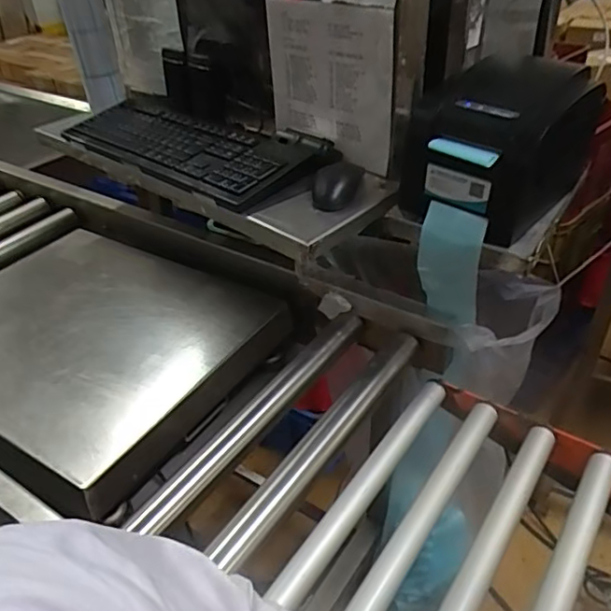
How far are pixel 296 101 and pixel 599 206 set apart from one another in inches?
48.18

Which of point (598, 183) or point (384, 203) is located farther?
point (598, 183)

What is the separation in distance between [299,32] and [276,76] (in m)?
0.106

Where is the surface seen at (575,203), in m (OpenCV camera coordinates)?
(0.756, -0.286, 1.593)

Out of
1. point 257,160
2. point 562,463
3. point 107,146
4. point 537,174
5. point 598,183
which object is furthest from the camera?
point 598,183

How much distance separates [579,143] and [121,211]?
0.845 m

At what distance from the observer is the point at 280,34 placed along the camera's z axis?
2.590ft

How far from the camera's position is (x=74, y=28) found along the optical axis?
0.947m

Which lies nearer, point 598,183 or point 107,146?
point 107,146

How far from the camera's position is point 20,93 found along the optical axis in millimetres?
2129

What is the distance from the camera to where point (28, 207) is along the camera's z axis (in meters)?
1.253

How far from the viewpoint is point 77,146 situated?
92.3 cm

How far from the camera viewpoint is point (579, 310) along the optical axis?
78.43 inches

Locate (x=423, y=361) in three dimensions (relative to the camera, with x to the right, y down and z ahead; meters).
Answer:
(0.182, 0.086, 0.877)

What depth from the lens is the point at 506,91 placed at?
63.1 cm

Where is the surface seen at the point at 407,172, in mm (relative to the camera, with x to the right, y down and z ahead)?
(126, -164, 700)

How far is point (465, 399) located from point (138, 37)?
82.3 centimetres

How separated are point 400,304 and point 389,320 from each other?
3.1 cm

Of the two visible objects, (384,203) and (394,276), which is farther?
(394,276)

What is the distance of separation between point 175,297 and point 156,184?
20.2 centimetres

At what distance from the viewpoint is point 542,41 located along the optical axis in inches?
33.87

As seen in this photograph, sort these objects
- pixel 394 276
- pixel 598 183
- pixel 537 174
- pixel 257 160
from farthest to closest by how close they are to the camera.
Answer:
pixel 598 183 > pixel 394 276 > pixel 257 160 > pixel 537 174

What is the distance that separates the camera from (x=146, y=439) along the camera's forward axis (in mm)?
724
